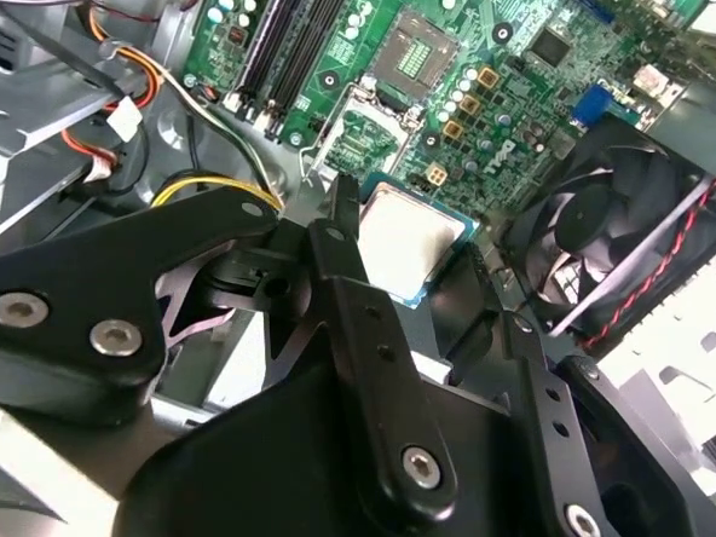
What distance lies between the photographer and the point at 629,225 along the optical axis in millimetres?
211

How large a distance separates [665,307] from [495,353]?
12.1cm

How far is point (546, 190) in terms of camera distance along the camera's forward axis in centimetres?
27.4

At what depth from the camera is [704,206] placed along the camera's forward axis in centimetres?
18.3

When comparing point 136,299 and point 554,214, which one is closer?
point 136,299

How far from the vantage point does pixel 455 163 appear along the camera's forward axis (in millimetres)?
322

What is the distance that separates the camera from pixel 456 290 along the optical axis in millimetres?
142

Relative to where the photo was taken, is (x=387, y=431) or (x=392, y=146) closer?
(x=387, y=431)

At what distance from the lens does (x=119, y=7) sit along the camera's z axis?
0.932 feet

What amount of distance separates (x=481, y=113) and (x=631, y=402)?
0.814ft

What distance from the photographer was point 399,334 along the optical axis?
0.087 meters

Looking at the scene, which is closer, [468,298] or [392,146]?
[468,298]

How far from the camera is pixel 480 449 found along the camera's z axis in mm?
80

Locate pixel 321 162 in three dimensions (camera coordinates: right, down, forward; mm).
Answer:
(-24, -70, 318)

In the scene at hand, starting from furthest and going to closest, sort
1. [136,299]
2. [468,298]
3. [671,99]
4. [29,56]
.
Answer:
[29,56]
[671,99]
[468,298]
[136,299]

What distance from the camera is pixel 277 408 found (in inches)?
2.74

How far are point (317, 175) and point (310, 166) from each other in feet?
0.050

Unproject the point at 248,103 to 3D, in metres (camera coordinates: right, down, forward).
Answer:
(-0.066, -0.099, 0.287)

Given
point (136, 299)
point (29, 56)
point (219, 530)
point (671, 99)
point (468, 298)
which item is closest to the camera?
point (219, 530)

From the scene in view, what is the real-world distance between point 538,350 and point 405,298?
2.17 inches

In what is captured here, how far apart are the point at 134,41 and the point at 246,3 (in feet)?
0.274

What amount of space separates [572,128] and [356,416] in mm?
297

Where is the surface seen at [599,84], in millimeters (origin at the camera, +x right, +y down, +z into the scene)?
(149, -114, 290)
